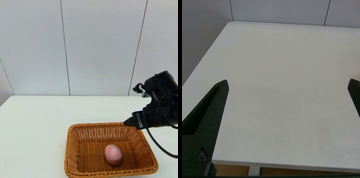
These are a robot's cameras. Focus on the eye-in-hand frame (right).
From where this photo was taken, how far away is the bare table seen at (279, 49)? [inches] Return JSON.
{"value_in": 21}
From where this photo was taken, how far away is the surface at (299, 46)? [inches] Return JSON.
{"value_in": 22}
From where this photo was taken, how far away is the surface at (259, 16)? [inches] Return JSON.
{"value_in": 27}
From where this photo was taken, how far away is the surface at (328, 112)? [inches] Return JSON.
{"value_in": 14}
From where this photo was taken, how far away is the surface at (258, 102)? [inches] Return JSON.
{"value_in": 14}
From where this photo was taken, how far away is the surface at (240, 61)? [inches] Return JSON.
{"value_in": 19}
